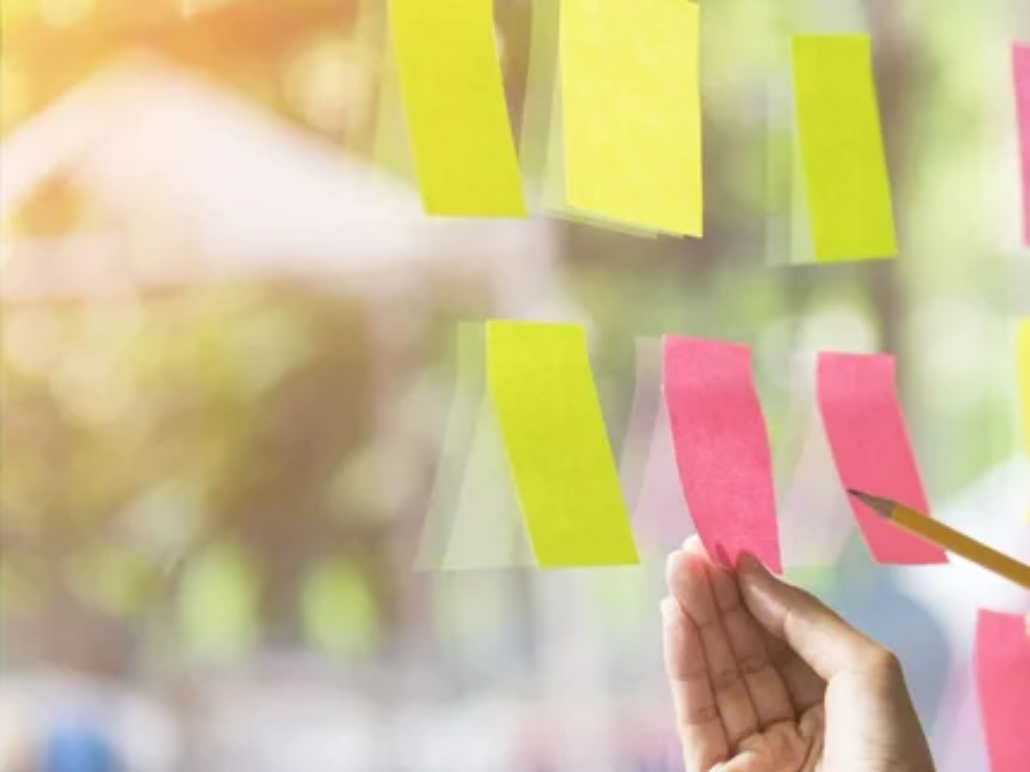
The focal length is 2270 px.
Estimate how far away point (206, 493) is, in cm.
73.2
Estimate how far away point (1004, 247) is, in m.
0.854
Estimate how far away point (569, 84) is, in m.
0.674
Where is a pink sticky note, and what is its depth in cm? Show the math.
Location: (722, 448)
Opposite edges: (694, 340), (773, 570)
Span in pixels = √((773 - 694)² + (570 - 340)²) = 243 px
Physical span ≈ 7.7 cm
Distance = focal length × physical span / span in pixels = 2270 × 7.7 / 243 = 71.9 cm
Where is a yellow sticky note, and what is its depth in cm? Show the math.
Location: (558, 445)
Opposite edges: (522, 323), (593, 565)
Span in pixels = √((593 - 522)² + (565 - 323)²) = 252 px
Physical span ≈ 7.6 cm
Distance = focal length × physical span / span in pixels = 2270 × 7.6 / 252 = 68.5 cm
